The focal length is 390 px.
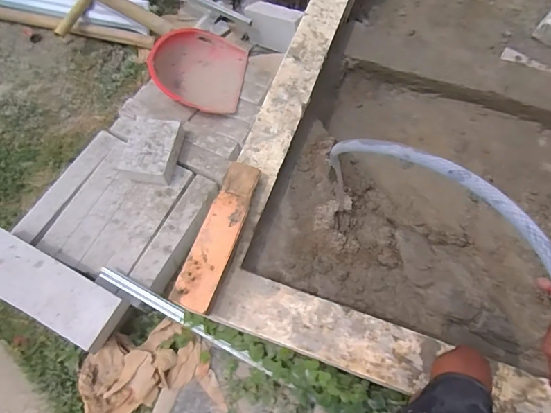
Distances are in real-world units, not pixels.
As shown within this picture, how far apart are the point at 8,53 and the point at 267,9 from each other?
147.0cm

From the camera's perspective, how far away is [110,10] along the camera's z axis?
6.742 feet

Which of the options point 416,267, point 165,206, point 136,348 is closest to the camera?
point 416,267

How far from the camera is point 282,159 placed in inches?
50.95

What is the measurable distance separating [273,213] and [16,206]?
129.9 cm

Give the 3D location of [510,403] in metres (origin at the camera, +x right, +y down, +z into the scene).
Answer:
(0.597, 0.502, 1.011)

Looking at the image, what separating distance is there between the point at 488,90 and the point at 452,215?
513 millimetres

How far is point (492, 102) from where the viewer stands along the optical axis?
5.107 ft

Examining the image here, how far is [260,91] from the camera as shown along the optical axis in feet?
5.725

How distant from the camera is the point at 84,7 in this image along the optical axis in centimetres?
204.1

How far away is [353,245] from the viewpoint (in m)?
1.255

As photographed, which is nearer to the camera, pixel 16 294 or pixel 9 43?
pixel 16 294

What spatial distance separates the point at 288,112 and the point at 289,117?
18 millimetres

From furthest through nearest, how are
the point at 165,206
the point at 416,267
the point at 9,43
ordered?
the point at 9,43 > the point at 165,206 > the point at 416,267

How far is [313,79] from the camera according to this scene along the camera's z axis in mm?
1420

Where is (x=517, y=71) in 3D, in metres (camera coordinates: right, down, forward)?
(0.935, -0.525, 1.541)

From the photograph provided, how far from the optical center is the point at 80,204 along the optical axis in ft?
5.059

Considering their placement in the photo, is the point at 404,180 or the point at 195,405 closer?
the point at 195,405

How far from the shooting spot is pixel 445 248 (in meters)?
1.310

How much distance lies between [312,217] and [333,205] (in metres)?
0.082

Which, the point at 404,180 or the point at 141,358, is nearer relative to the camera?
the point at 141,358

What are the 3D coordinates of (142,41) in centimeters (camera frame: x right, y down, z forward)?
(-72.1, -89.5, 205.9)
